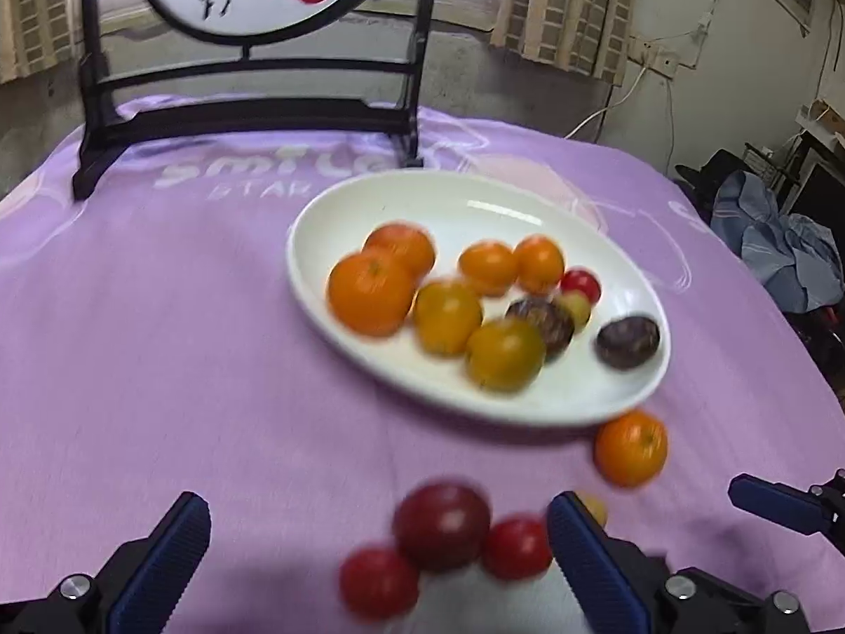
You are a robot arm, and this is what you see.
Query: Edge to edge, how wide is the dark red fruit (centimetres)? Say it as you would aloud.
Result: Four centimetres.
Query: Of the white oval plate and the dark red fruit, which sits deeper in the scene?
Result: The white oval plate.
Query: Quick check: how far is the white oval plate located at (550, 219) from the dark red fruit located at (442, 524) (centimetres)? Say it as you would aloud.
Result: Twenty-nine centimetres.
